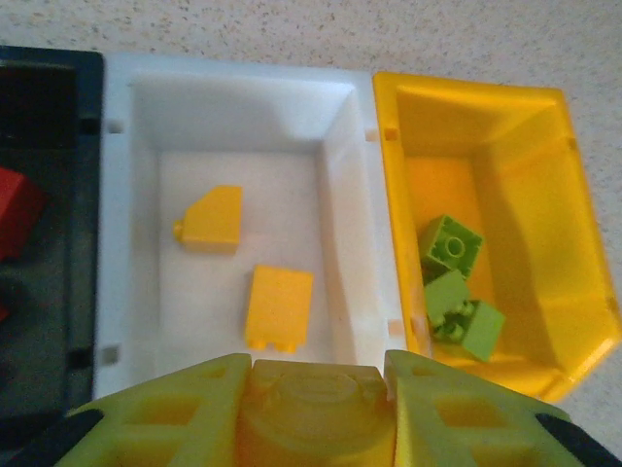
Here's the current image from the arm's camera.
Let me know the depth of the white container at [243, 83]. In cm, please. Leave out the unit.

17.5

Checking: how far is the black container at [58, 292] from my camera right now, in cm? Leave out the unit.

20.1

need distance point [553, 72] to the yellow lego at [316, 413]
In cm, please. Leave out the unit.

37.4

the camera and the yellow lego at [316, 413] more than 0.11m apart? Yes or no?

No

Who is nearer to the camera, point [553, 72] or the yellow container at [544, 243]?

yellow container at [544, 243]

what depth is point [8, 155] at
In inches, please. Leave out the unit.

8.3

